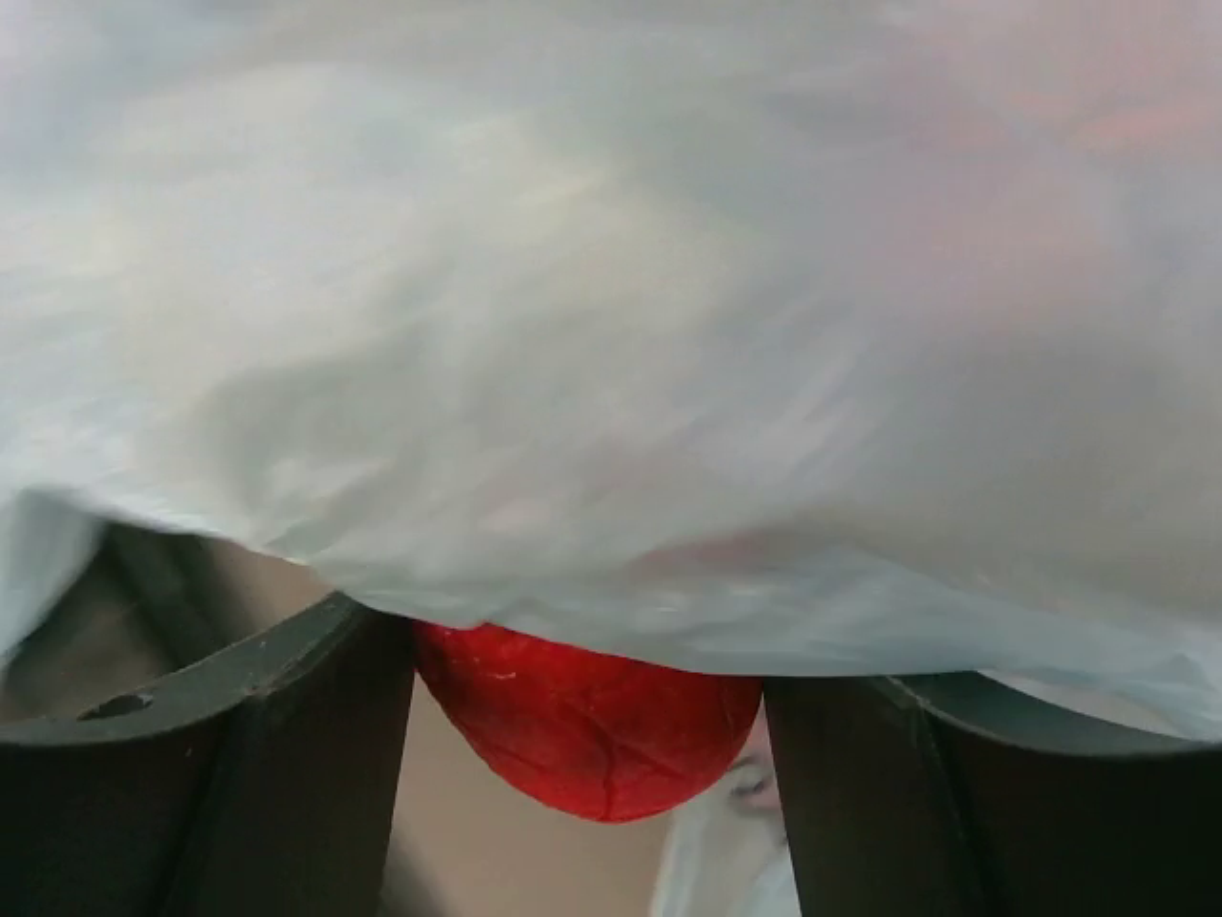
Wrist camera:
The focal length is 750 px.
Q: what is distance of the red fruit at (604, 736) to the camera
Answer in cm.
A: 11.4 centimetres
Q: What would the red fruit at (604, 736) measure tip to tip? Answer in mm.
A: 49 millimetres
